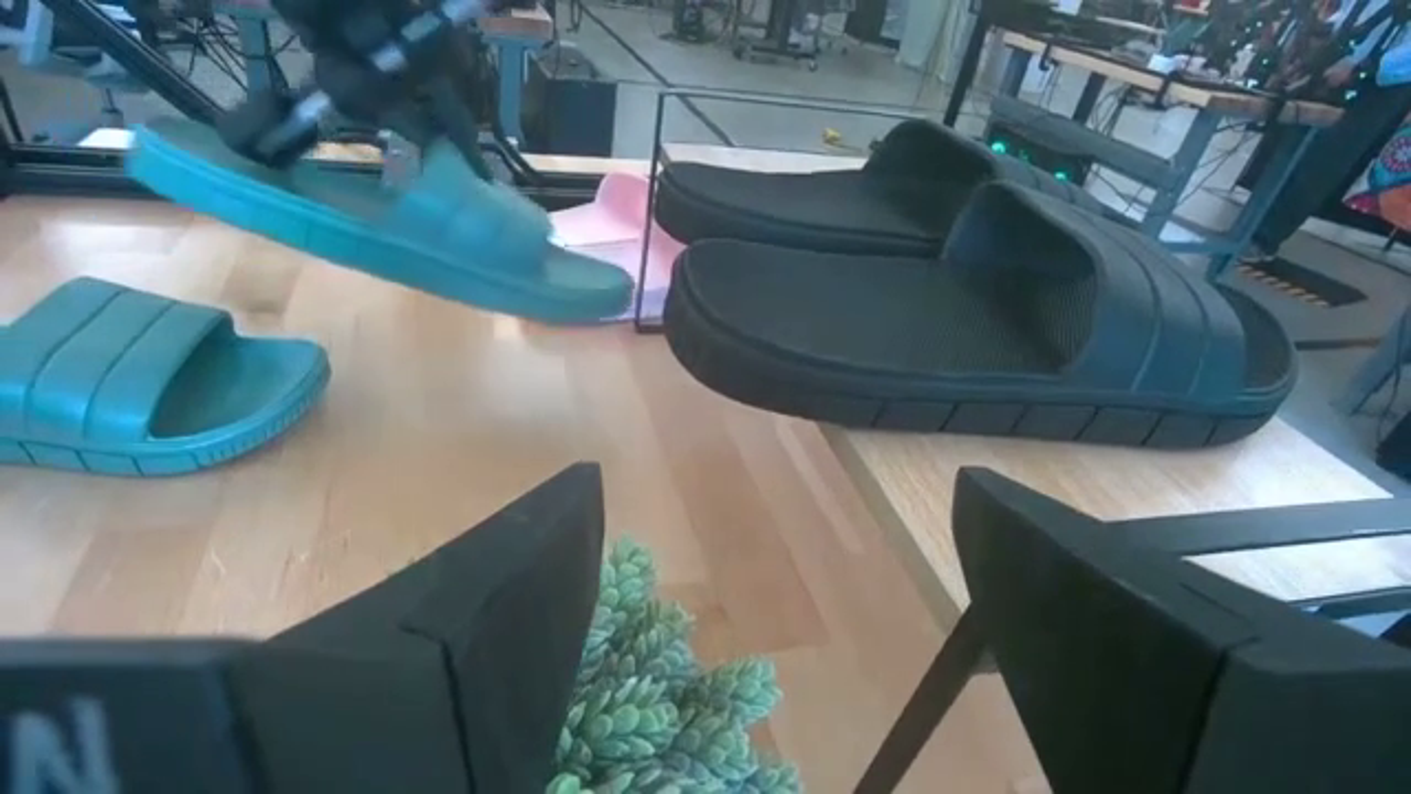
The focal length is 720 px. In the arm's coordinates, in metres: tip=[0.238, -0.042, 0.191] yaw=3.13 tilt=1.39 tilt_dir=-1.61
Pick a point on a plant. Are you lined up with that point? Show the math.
Plant: at (653, 739)
Where the gripper would land, going straight down: below the image
Error right in the image ≈ -0.010 m
Error up in the image ≈ 0.017 m
Image right, in the arm's axes = (cos(yaw), sin(yaw)) = (cos(3.13), sin(3.13)) = (-1.000, 0.012)
Image up, in the arm's axes = (-sin(yaw), cos(yaw)) = (-0.012, -1.000)
Move = error right × image right + error up × image up = -0.010 × (-1.000, 0.012) + 0.017 × (-0.012, -1.000) = (0.010, -0.017) m
New position = tip + move = (0.238, -0.042) + (0.010, -0.017) = (0.248, -0.059) m
Distance to move = √(0.010² + (-0.017)²) = 0.01972 m
Lined up (within 0.02 m)? 0.01972 < 0.02, so yes
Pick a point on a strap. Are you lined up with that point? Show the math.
Strap: at (100, 345)
Where the gripper would land, going straight down: below the image
Error right in the image ≈ -0.301 m
Error up in the image ≈ 0.236 m
Image right, in the arm's axes = (cos(yaw), sin(yaw)) = (cos(3.13), sin(3.13)) = (-1.000, 0.012)
Image up, in the arm's axes = (-sin(yaw), cos(yaw)) = (-0.012, -1.000)
Move = error right × image right + error up × image up = -0.301 × (-1.000, 0.012) + 0.236 × (-0.012, -1.000) = (0.298, -0.240) m
New position = tip + move = (0.238, -0.042) + (0.298, -0.240) = (0.536, -0.282) m
Distance to move = √(0.298² + (-0.240)²) = 0.383 m
Lined up (within 0.02 m)? 0.383 ≥ 0.02, so no
